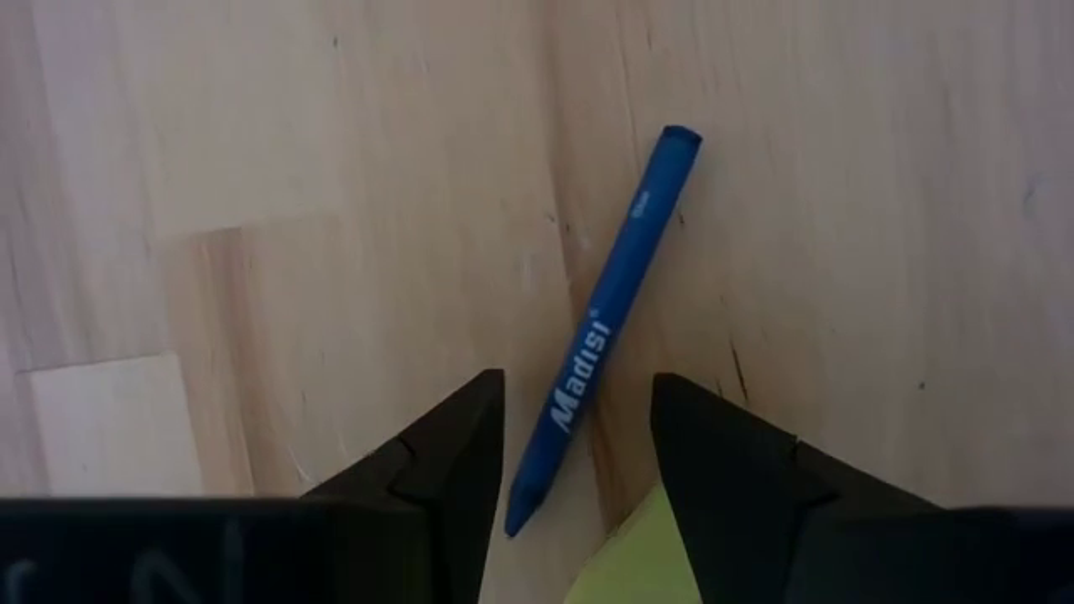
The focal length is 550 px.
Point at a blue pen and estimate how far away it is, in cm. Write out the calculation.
Location: (673, 158)
Edge pixels: (510, 536), (685, 127)
Span in pixels = √((685 − 510)² + (536 − 127)²) = 445 px
Actual span ≈ 8.8 cm
Distance from the camera = focal length × actual span ÷ span in pixels = 550 × 8.8 ÷ 445 = 10.9 cm
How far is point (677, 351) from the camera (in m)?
0.110
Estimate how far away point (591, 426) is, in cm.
11.4
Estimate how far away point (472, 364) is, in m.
0.116
